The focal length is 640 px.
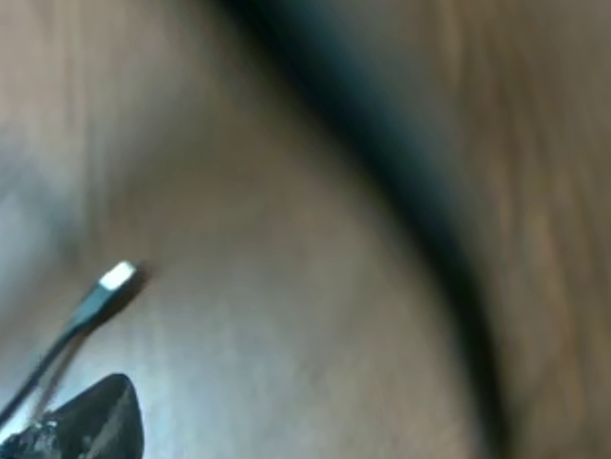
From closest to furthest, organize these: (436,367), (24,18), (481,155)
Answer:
(436,367) < (481,155) < (24,18)

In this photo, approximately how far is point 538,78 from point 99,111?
0.698 ft

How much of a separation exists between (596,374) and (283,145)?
0.575 feet

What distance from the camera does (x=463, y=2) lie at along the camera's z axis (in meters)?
0.318

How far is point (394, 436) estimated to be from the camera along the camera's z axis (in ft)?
0.894

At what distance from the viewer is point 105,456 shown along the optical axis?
88 mm

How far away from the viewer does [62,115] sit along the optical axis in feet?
1.013

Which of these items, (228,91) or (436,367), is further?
(228,91)

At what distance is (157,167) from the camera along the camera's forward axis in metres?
0.302

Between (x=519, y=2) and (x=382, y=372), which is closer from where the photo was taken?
(x=382, y=372)

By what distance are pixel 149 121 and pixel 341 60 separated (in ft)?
0.315

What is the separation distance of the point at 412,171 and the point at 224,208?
3.48 inches

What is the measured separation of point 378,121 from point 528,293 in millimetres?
106

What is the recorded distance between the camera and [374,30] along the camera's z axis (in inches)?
12.41

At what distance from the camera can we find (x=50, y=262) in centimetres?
29.3

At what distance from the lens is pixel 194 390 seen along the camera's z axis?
0.279 metres

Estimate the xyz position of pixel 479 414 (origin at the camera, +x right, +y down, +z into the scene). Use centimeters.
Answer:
(7.5, 7.9, 27.3)

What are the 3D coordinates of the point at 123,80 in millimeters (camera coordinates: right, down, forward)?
(-86, -71, 312)

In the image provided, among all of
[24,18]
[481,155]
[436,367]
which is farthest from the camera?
[24,18]

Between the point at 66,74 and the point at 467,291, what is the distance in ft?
0.703

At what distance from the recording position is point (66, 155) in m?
0.305

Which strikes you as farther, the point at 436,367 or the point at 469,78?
the point at 469,78

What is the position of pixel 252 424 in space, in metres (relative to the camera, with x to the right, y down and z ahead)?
(-0.021, 0.081, 0.275)
